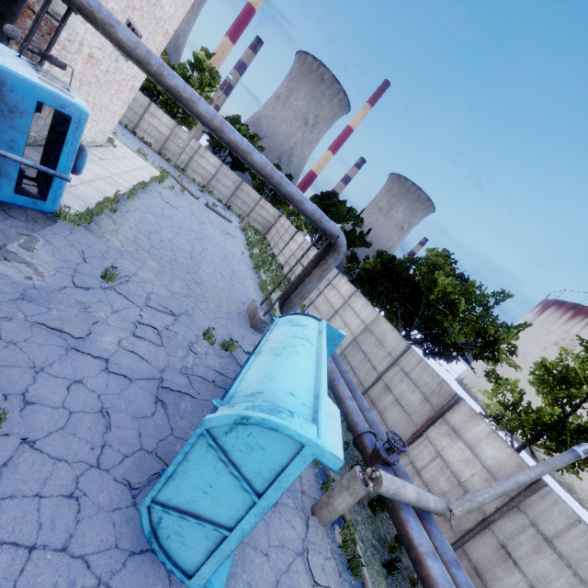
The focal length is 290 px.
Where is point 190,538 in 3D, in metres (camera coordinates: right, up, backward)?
(-1.35, -3.20, -3.84)

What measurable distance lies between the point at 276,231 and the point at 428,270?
76.5ft

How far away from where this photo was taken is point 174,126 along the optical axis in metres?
31.2

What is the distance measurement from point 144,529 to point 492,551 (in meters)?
8.72

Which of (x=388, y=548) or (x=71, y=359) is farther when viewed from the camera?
(x=388, y=548)

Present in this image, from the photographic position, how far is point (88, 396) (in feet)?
16.6

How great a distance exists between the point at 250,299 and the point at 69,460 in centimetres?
1114

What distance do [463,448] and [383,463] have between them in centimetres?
328

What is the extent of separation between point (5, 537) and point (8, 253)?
560 cm

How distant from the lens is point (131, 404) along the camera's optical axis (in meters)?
5.51

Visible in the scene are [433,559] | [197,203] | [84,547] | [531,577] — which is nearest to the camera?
[84,547]

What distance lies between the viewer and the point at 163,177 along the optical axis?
866 inches

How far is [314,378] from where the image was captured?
516cm

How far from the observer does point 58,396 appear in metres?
4.71

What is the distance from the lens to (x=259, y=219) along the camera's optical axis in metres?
37.5

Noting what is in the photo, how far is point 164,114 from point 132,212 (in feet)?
78.3

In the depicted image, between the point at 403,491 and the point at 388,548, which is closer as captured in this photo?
the point at 403,491

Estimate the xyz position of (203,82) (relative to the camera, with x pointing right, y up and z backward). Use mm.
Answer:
(-9528, 22296, -30953)

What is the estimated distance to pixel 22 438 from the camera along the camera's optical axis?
154 inches

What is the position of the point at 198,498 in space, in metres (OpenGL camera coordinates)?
(-1.20, -2.59, -3.72)

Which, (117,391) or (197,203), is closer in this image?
(117,391)

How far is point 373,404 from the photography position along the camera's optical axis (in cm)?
1249

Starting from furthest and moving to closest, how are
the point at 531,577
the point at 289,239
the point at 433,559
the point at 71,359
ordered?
the point at 289,239 > the point at 531,577 > the point at 433,559 > the point at 71,359
